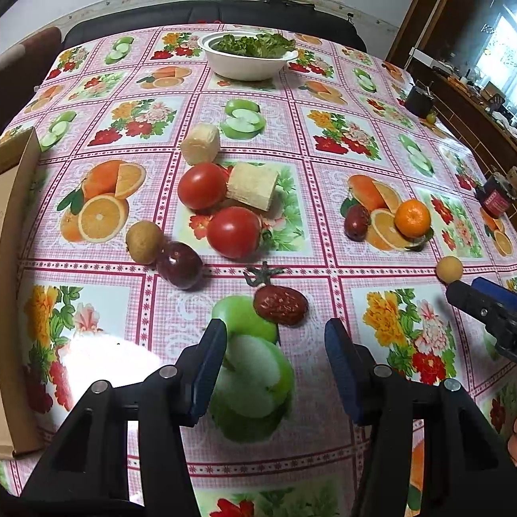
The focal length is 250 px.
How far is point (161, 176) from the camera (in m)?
0.179
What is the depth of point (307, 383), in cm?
13.0
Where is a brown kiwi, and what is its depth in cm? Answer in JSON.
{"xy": [143, 241], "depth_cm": 12.8}
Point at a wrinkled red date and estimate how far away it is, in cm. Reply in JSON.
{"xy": [280, 305], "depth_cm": 13.3}
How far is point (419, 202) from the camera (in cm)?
18.6
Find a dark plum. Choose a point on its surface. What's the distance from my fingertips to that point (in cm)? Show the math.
Where the fingertips would meet: pixel (274, 324), depth: about 13.1 cm
Dark plum: pixel (180, 259), depth: about 12.7 cm
Ahead = object depth - fingertip depth = 12.7 - 13.1 = -0.4 cm
Right of the fingertips: about -5.2 cm
Down from the fingertips: about -3.5 cm
Straight-line distance = sqrt(ahead^2 + right^2 + down^2) = sqrt((-0.4)^2 + (-5.2)^2 + (-3.5)^2) = 6.3 cm
